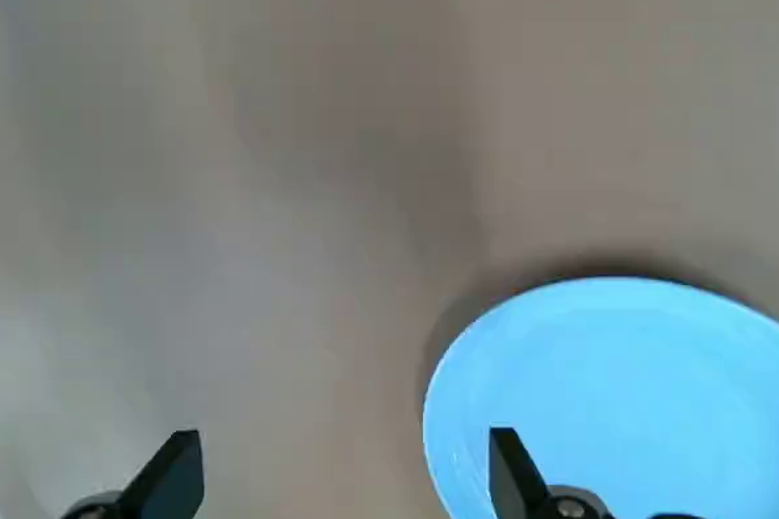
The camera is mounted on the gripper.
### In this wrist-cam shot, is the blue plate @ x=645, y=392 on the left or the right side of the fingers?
Right

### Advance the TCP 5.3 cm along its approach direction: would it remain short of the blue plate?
Yes

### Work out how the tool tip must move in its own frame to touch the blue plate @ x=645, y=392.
Right by 13.7 cm, down by 2.1 cm, forward by 8.6 cm

